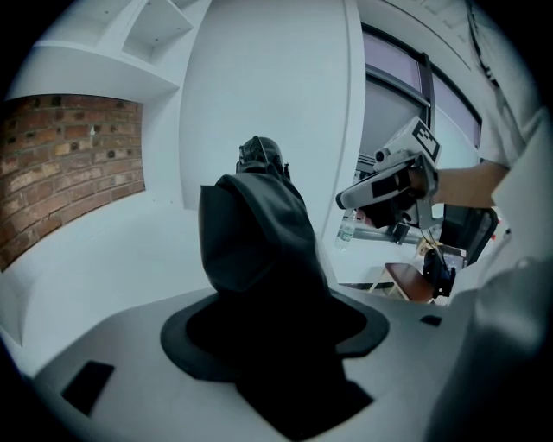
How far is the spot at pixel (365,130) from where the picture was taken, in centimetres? about 85.9 centimetres
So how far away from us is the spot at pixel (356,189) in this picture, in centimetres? about 15.2 centimetres
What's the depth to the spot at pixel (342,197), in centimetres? about 16.3 centimetres
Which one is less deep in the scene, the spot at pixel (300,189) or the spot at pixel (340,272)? the spot at pixel (300,189)
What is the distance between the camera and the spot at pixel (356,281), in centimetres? about 96.3 centimetres
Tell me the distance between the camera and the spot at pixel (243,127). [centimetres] about 63.0 centimetres
